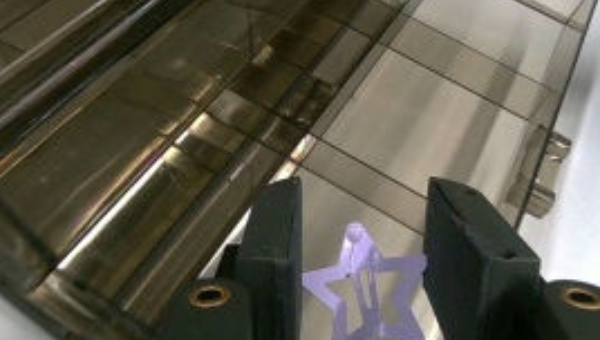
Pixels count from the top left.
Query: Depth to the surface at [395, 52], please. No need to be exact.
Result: 0.25m.
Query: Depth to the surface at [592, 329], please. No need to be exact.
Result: 0.06m.
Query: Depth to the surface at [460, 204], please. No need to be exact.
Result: 0.09m.
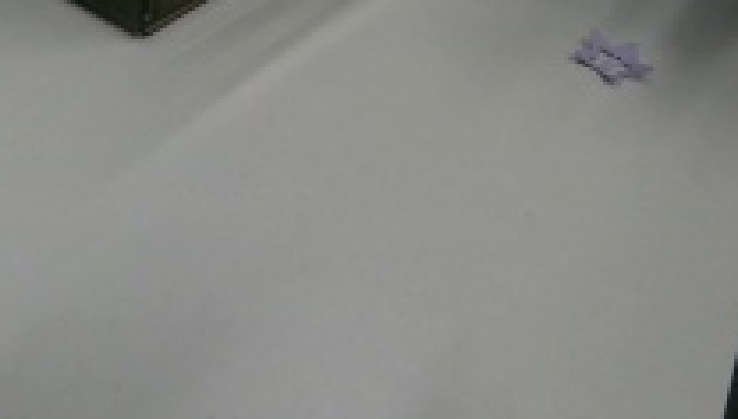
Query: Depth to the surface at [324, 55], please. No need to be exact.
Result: 0.27m.
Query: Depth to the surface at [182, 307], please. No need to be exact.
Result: 0.18m.
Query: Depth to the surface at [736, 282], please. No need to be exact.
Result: 0.24m.
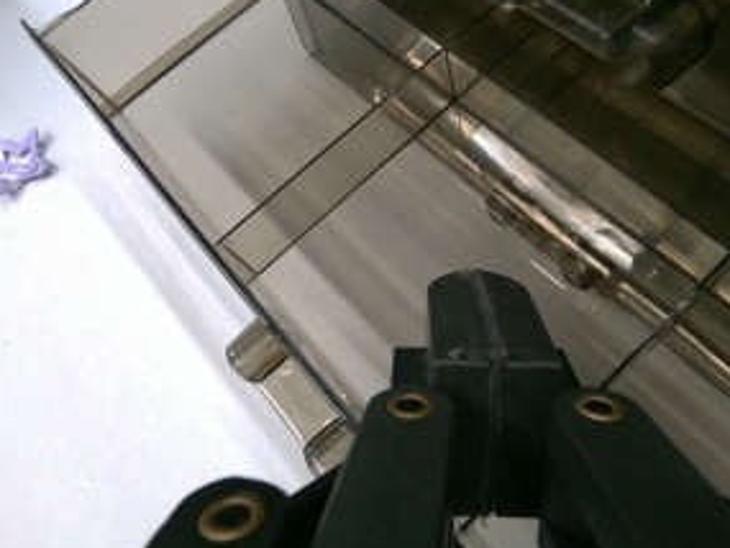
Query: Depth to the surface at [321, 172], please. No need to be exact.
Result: 0.18m.
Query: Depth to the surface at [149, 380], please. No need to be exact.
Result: 0.17m.
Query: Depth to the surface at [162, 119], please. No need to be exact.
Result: 0.21m.
